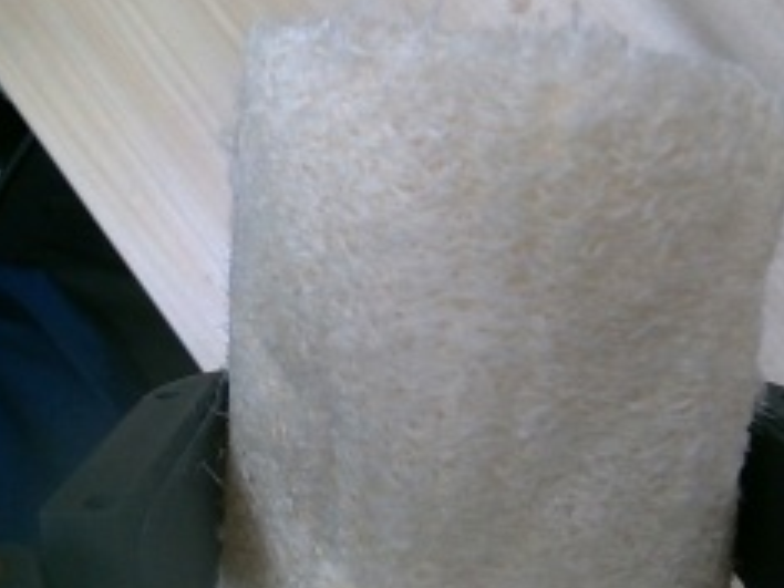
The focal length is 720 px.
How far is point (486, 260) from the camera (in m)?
0.063
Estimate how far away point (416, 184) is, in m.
0.062
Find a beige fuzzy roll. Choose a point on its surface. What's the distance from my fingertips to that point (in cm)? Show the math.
Where the fingertips would meet: at (460, 430), depth ≈ 11.2 cm
Beige fuzzy roll: at (516, 184), depth ≈ 6.1 cm
Forward = object depth - fingertip depth = 6.1 - 11.2 = -5.1 cm
Right of the fingertips ≈ 0.1 cm
Down from the fingertips ≈ -2.5 cm
Total distance = √(forward² + right² + down²) = √((-5.1)² + 0.1² + (-2.5)²) = 5.7 cm
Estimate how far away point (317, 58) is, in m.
0.064
